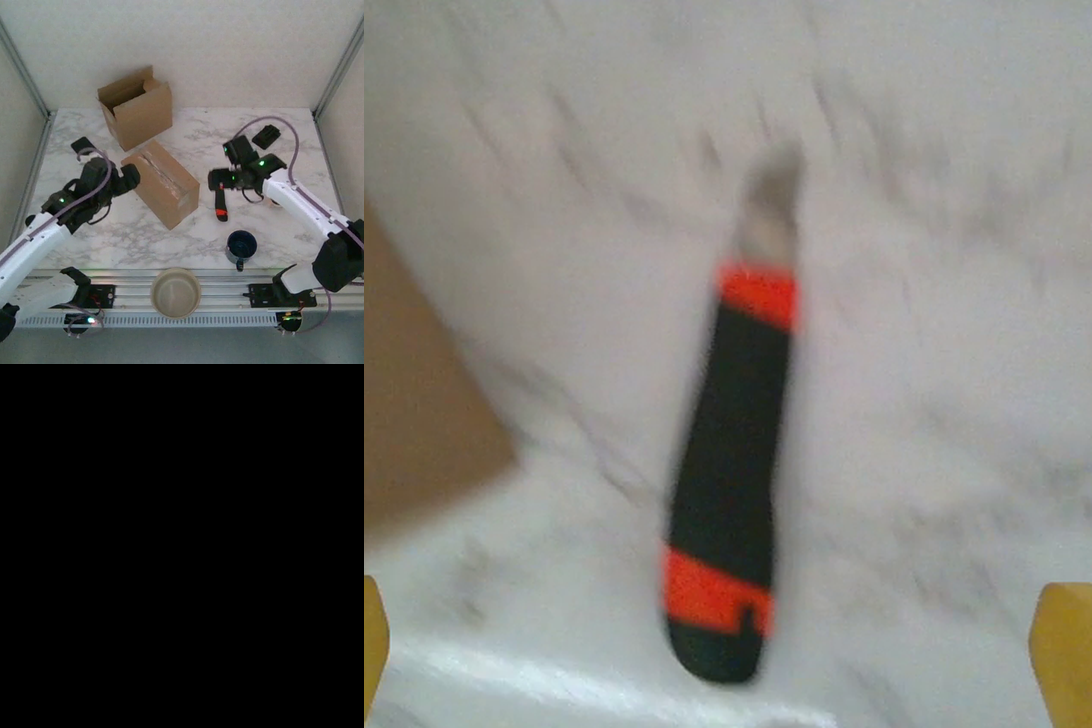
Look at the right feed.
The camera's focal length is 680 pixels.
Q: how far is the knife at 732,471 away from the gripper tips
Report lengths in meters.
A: 0.139m
